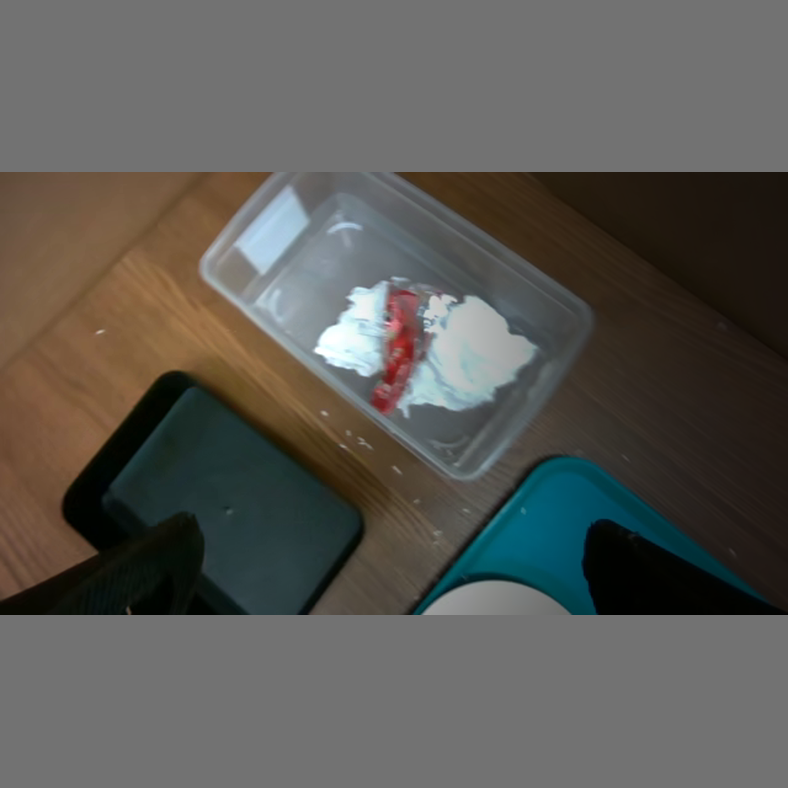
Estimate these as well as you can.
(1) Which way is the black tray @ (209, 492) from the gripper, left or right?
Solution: Left
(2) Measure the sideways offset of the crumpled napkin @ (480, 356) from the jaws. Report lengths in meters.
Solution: 0.088m to the right
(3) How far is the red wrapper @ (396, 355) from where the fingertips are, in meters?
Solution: 0.308m
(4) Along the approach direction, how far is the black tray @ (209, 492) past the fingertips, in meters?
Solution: 0.268m
